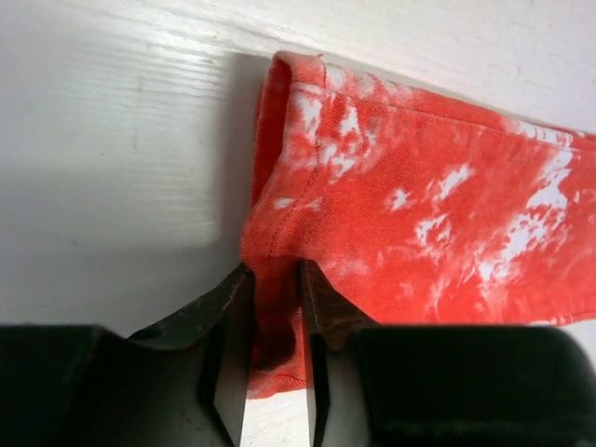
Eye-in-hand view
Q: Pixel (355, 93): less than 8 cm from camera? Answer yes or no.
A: no
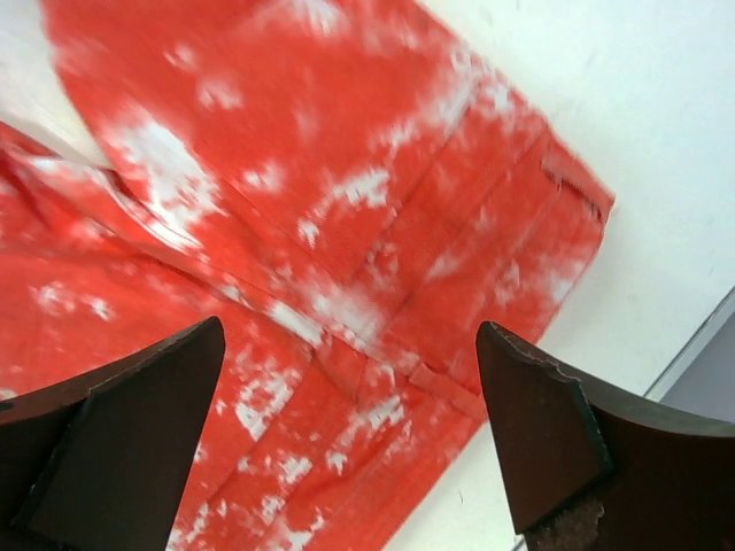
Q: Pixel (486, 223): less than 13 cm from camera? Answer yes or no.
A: no
